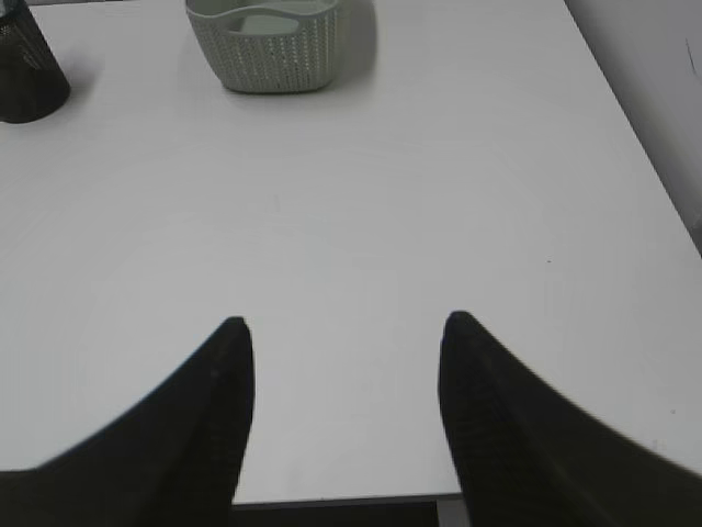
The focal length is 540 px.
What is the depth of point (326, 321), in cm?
37.4
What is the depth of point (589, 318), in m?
0.368
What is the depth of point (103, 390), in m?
0.352
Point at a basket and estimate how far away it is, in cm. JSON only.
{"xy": [281, 46], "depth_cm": 47.7}
